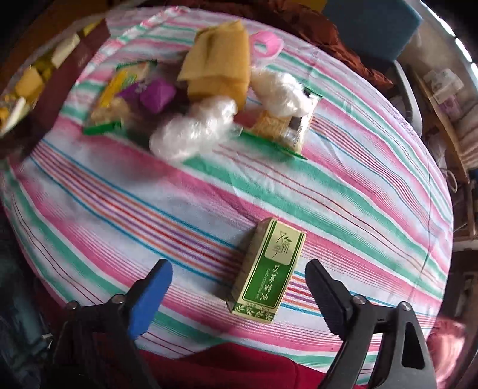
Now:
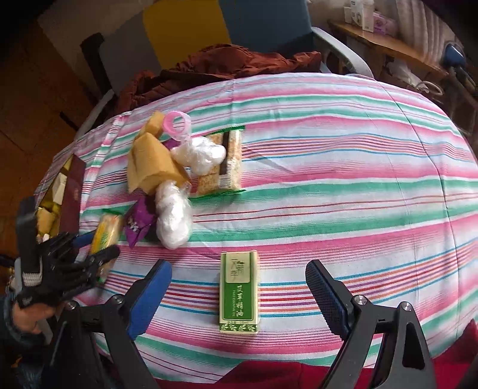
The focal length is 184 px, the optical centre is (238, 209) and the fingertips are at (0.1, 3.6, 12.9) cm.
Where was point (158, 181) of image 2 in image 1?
[216, 91]
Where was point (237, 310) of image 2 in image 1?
[263, 293]
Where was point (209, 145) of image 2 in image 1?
[300, 92]
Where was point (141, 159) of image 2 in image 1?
[226, 52]
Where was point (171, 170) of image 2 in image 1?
[245, 87]
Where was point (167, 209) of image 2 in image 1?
[209, 121]
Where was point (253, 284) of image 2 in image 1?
[291, 269]
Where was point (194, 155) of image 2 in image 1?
[282, 90]
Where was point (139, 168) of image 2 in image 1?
[216, 59]
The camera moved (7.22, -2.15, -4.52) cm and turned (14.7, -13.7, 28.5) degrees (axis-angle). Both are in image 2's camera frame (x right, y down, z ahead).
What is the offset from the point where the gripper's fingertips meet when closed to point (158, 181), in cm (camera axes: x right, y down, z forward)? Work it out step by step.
In image 1: (216, 91)
Lens distortion: large, but it mostly cancels out here
Corrected for the turn = (216, 91) rotated by (-14.7, 13.7, -28.5) degrees = (223, 161)
Disparity in x = 223 - 158 = 65 px
Pixels from centre = 223 - 238 = -15 px
Depth = (focal length * move right - pixels from centre * move ahead) / disparity = (184 * 7.22 - (-15) * (-4.52)) / 65 = (1328.48 - 67.8) / 65 = 1260.68 / 65 = 19.4 cm
Right of the camera: about -9.0 cm
Down from the camera: about -3.2 cm
From the fingertips = (right, down, depth) - fingertips = (-9.0, -3.2, 19.4) - (0.1, 3.6, 12.9) = (-9.1, -6.8, 6.5) cm
Between the fingers? no
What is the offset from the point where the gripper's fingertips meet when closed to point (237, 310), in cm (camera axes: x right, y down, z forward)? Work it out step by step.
In image 1: (263, 293)
Lens distortion: large, but it mostly cancels out here
Corrected for the turn = (263, 293) rotated by (-14.7, 13.7, -28.5) degrees = (380, 327)
Disparity in x = 380 - 237 = 143 px
Pixels from centre = 380 - 238 = 142 px
Depth = (focal length * move right - pixels from centre * move ahead) / disparity = (184 * 7.22 - 142 * (-4.52)) / 143 = (1328.48 - (-641.84)) / 143 = 1970.32 / 143 = 13.8 cm
Right of the camera: about 0.0 cm
Down from the camera: about 8.5 cm
From the fingertips = (right, down, depth) - fingertips = (0.0, 8.5, 13.8) - (0.1, 3.6, 12.9) = (-0.1, 4.9, 0.9) cm
Between the fingers? no
